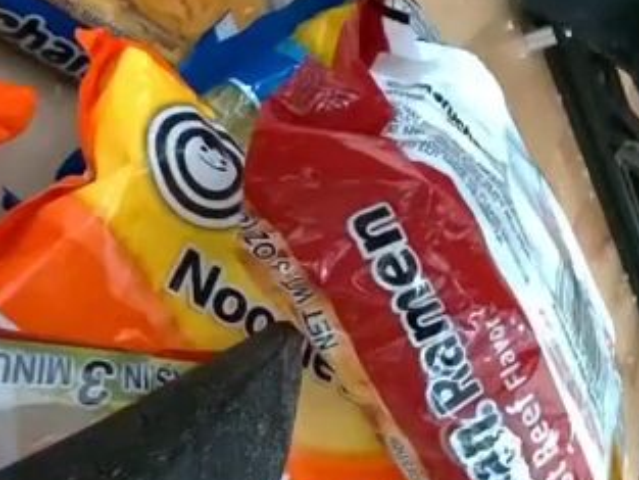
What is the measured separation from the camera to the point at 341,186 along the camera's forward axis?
4.22 inches

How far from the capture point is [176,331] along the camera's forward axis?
119 millimetres

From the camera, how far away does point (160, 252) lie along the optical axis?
0.386 ft

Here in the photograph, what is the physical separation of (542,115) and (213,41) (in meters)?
0.27

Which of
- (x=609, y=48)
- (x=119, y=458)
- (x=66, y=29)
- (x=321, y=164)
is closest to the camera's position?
(x=119, y=458)

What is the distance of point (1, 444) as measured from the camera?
0.334 feet

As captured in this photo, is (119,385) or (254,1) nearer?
(119,385)

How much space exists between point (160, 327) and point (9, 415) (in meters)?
0.03

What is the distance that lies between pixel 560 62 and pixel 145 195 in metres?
0.35

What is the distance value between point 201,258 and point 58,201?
2.5 centimetres

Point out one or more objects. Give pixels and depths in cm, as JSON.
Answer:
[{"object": "red packet", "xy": [458, 266], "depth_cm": 11.0}]

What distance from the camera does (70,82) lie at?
17.9 centimetres

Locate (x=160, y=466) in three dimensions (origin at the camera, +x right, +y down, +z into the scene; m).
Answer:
(-0.015, 0.021, 0.065)

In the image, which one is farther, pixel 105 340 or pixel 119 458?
pixel 105 340

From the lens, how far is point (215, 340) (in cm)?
12.2

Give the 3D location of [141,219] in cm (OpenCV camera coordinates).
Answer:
(-2.9, -0.3, 11.6)

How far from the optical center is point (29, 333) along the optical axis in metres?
0.11

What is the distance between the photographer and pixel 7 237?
112mm
